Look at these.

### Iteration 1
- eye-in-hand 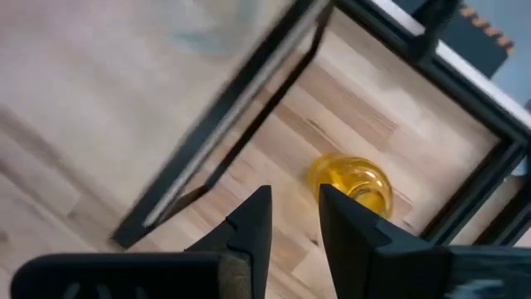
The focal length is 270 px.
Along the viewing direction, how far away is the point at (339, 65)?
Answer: 31.3 centimeters.
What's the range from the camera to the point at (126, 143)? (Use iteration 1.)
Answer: 17.4 centimeters.
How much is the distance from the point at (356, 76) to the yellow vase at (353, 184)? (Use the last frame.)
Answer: 15.0 centimeters.

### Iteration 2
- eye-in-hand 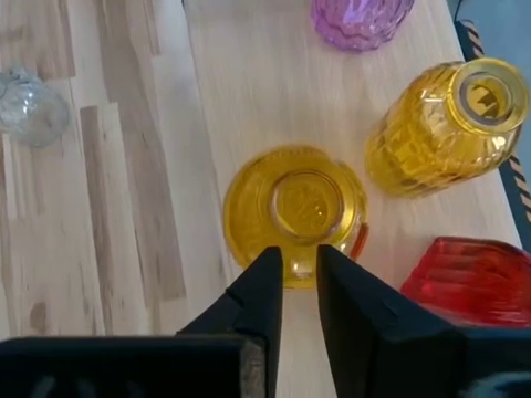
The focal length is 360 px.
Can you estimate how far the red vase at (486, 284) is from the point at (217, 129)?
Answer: 18.6 centimeters.
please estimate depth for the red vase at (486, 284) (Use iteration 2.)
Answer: 17.4 centimeters.
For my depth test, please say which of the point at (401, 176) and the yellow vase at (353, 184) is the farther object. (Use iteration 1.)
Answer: The point at (401, 176).
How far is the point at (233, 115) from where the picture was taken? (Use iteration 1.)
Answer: 14.2 centimeters.
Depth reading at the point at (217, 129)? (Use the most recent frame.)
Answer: 25.3 centimeters.
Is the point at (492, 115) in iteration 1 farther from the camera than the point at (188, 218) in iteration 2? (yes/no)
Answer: No.
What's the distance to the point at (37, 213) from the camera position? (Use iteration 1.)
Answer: 33.0 centimeters.
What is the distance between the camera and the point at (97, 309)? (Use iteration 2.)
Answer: 37.0 centimeters.
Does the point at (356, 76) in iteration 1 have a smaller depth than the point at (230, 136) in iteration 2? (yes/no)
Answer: No.
